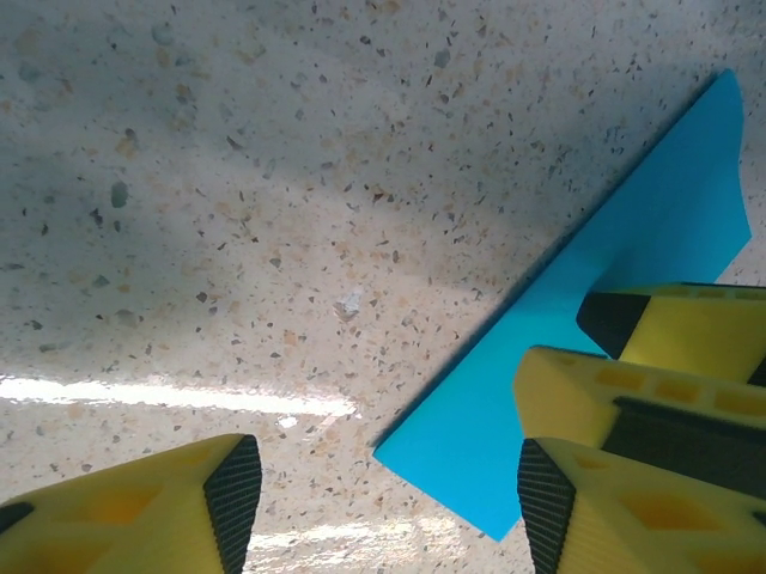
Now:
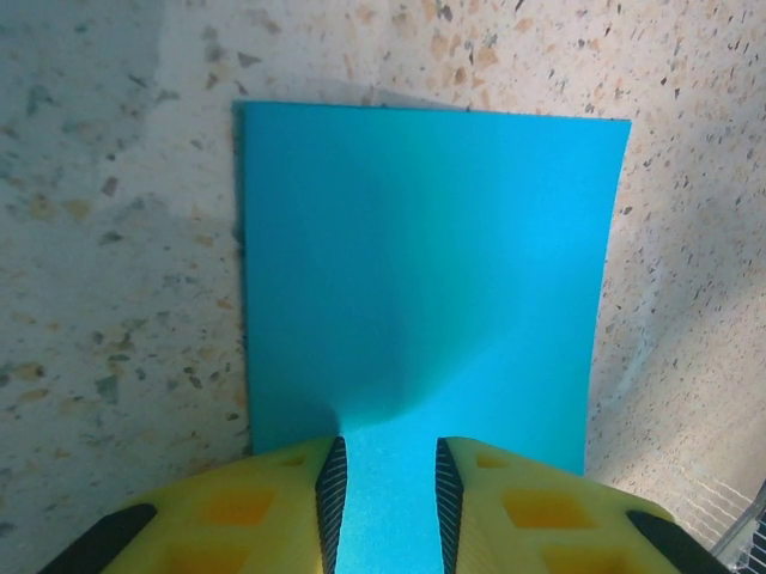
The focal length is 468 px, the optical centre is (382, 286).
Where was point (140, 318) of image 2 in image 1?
[572, 147]
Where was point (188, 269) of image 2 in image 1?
[591, 137]
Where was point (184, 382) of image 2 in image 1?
[567, 185]
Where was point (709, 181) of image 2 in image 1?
out of view
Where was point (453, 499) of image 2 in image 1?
on the gripper
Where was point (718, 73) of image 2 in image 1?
out of view
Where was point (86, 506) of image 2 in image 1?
[518, 221]
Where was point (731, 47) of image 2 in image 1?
out of view
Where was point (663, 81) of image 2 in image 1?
out of view
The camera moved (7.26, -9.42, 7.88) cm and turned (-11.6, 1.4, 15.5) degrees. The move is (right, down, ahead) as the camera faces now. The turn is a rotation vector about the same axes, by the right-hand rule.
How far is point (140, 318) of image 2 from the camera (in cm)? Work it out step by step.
Match in image 1: (572, 147)
Lens distortion: small
Corrected for the turn = (572, 147) rotated by (11.6, -1.4, -15.5) degrees = (516, -12)
Shift in x = 516 - 140 = 376 px
Pixels from centre = 516 - 382 = 134 px
Depth = (focal length * move right - pixels from centre * move ahead) / shift = (468 * 7.26 - 134 * 7.88) / 376 = (3397.68 - 1055.92) / 376 = 2341.76 / 376 = 6.2 cm
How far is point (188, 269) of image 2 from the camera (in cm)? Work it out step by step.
Match in image 1: (591, 137)
Lens distortion: small
Corrected for the turn = (591, 137) rotated by (11.6, -1.4, -15.5) degrees = (533, -29)
Shift in x = 533 - 188 = 345 px
Pixels from centre = 533 - 382 = 151 px
Depth = (focal length * move right - pixels from centre * move ahead) / shift = (468 * 7.26 - 151 * 7.88) / 345 = (3397.68 - 1189.88) / 345 = 2207.8 / 345 = 6.4 cm
